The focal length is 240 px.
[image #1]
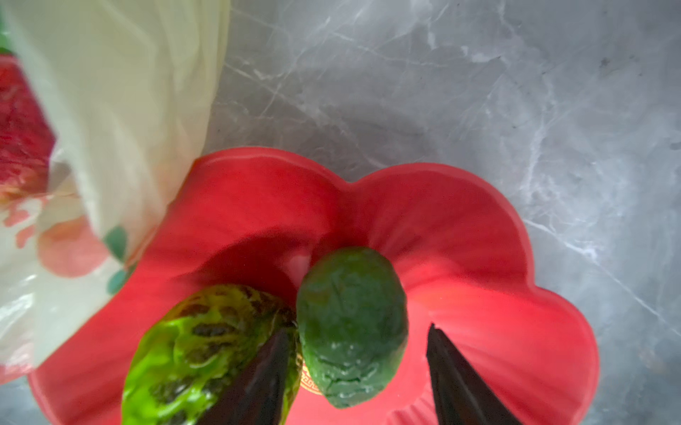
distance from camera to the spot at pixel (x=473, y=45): 12.6cm
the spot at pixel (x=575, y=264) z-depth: 15.5cm
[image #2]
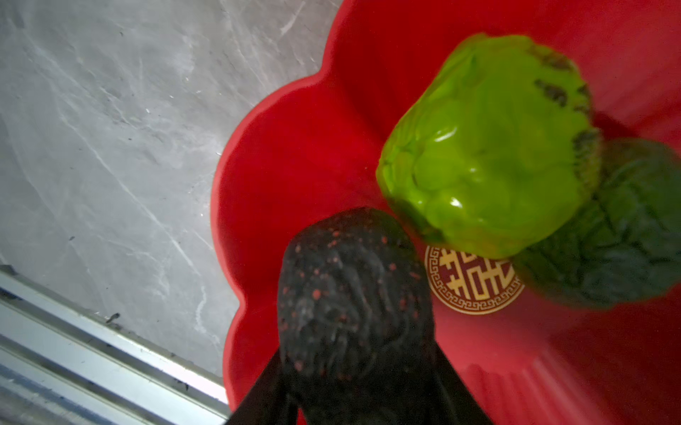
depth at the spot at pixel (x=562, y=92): 6.1cm
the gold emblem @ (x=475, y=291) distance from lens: 14.0cm
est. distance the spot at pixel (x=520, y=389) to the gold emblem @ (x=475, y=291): 6.3cm
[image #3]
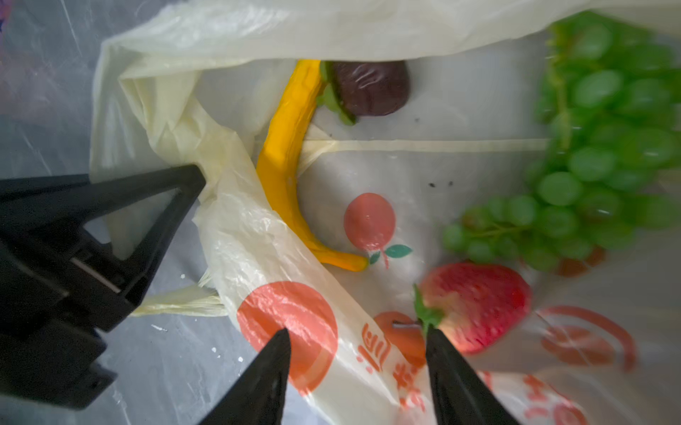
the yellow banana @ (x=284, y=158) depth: 18.8cm
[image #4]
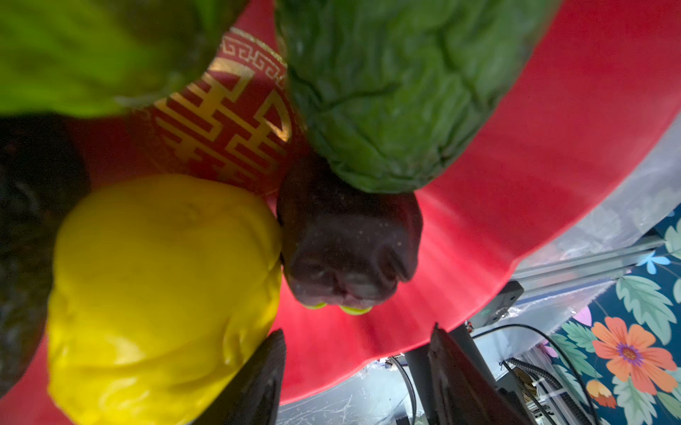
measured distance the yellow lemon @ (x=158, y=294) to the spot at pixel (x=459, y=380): 8.2cm
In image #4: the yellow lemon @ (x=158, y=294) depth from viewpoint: 5.7cm
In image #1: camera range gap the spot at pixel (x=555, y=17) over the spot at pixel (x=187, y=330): 3.4cm
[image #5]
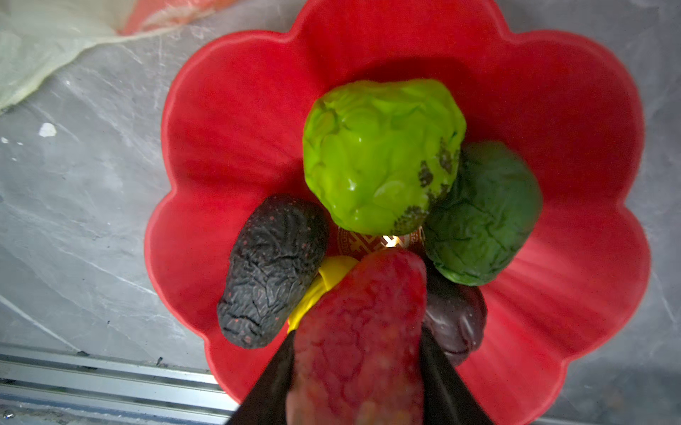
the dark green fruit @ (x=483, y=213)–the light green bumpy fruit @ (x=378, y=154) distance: 5.9cm
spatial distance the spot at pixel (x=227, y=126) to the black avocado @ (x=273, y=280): 7.7cm
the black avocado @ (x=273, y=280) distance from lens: 12.3cm
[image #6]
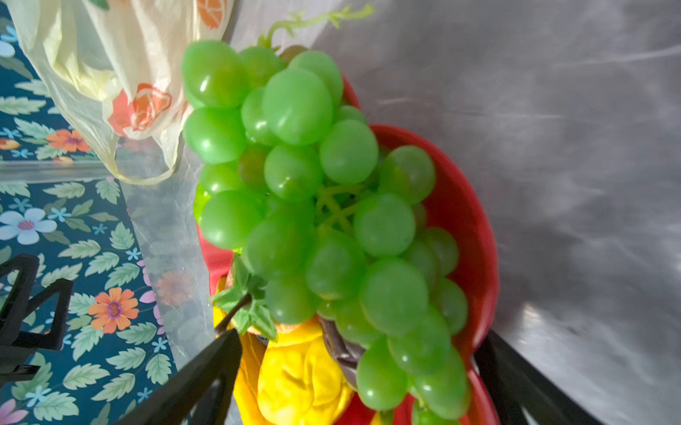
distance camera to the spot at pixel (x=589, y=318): 10.0cm
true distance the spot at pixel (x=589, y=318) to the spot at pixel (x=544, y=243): 3.3cm
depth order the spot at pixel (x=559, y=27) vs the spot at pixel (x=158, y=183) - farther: the spot at pixel (x=158, y=183)
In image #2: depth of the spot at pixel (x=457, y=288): 14.0cm
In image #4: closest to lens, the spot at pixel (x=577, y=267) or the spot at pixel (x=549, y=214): the spot at pixel (x=549, y=214)
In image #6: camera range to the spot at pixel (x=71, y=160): 66.1cm
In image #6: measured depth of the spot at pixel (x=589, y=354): 10.2cm
